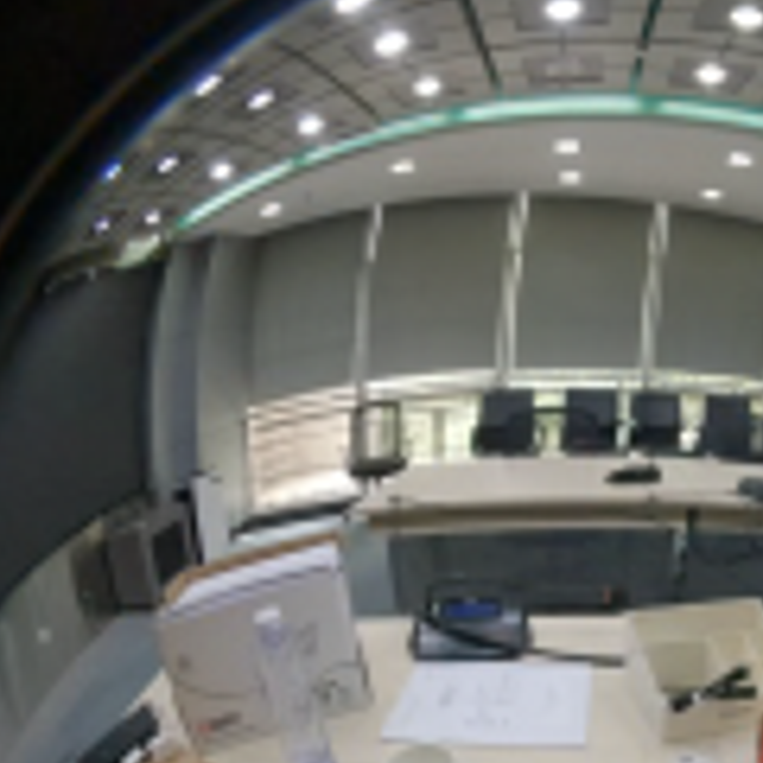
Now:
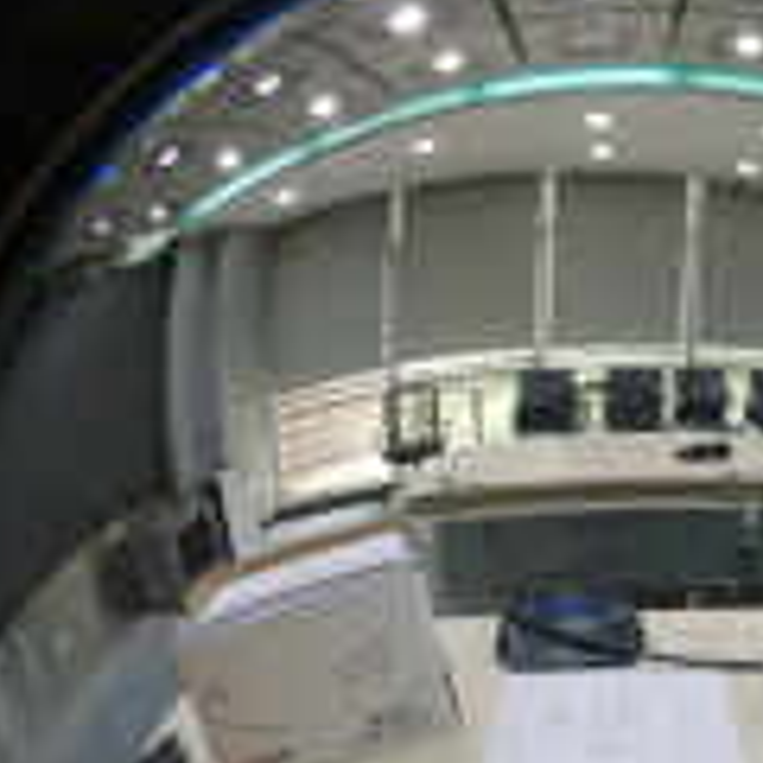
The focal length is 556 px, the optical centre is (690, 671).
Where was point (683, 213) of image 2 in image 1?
[647, 238]
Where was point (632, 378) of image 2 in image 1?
[587, 401]
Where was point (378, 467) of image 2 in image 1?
[343, 481]
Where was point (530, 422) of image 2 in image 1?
[487, 442]
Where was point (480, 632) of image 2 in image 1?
[396, 629]
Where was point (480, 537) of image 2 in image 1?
[426, 551]
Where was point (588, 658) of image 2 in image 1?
[482, 652]
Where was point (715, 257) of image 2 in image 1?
[676, 283]
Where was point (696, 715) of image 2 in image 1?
[559, 699]
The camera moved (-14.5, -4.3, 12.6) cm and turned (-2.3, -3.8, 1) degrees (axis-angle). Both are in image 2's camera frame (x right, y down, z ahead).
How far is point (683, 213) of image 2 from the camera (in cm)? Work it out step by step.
In image 1: (647, 238)
Lens distortion: too large to triangulate
Depth by eye ≈ 382.1 cm
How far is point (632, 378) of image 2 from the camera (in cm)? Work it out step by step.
In image 1: (587, 401)
Lens distortion: too large to triangulate
Depth by eye ≈ 434.7 cm
